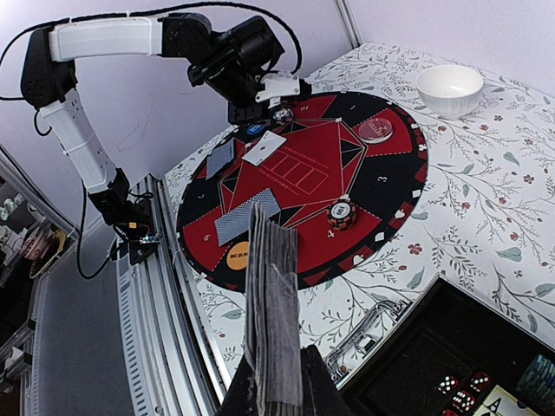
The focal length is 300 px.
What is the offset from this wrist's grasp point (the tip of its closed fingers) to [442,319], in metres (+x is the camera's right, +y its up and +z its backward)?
(0.160, -0.059, -0.152)

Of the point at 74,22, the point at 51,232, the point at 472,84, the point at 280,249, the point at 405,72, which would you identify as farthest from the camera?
the point at 51,232

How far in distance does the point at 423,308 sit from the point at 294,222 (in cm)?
23.2

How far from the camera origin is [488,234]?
0.293m

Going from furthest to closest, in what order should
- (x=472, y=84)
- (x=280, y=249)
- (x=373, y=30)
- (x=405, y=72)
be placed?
(x=373, y=30)
(x=405, y=72)
(x=472, y=84)
(x=280, y=249)

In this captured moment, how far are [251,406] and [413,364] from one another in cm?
25.0

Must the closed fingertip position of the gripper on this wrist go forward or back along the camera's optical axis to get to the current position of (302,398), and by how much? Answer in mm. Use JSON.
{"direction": "back", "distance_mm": 32}

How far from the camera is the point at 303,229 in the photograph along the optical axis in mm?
421

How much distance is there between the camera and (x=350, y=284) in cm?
33.9

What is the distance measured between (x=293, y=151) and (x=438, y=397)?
45.9cm

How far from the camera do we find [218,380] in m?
0.327

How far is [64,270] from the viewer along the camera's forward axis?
67.0 cm

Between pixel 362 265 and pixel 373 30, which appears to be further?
pixel 373 30

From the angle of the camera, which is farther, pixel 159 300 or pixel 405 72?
pixel 405 72

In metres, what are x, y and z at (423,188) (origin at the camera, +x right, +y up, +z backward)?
(0.200, 0.025, -0.376)

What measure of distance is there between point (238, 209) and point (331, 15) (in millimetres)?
654

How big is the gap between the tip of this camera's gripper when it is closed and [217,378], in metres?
0.299

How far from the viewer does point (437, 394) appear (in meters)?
0.208

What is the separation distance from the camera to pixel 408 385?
228 millimetres

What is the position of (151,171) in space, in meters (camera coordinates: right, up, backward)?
(-0.356, 0.099, -0.770)

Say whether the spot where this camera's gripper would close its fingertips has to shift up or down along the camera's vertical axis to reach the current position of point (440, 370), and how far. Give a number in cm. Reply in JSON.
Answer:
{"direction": "down", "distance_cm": 10.3}

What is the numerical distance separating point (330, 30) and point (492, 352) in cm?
86.6

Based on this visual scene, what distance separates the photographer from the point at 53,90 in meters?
0.333

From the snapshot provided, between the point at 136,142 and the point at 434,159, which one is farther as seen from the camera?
the point at 136,142

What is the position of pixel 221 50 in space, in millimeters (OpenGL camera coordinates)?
(-80, 217, -368)

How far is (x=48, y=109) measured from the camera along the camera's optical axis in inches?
13.87

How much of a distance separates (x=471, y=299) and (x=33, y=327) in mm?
952
